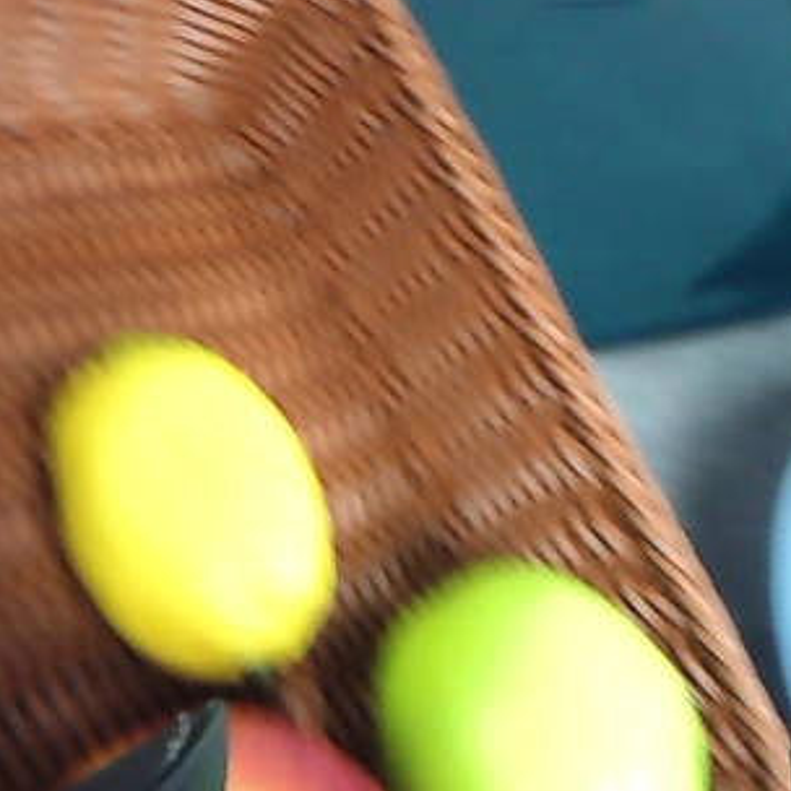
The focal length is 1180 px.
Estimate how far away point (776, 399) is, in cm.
42.1
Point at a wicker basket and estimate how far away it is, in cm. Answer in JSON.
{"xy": [1, 186], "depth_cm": 30.8}
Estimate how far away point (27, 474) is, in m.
0.283
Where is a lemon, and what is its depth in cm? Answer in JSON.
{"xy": [193, 506], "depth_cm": 24.5}
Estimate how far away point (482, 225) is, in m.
0.309
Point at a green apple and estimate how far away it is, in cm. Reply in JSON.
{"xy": [547, 761], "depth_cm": 23.8}
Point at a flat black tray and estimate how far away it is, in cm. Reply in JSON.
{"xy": [649, 120], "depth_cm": 44.0}
